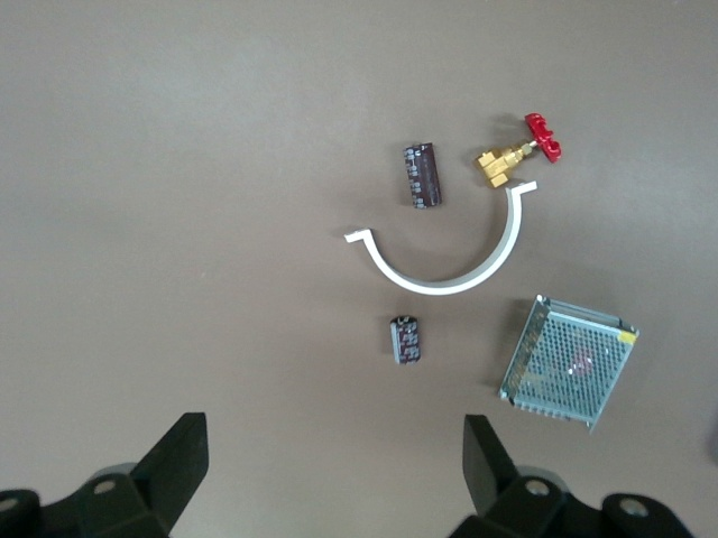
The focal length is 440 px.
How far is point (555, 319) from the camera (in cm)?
44.8
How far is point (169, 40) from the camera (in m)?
0.42
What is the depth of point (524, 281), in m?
0.48
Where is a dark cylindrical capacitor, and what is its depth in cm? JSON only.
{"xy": [420, 161], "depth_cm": 42.4}
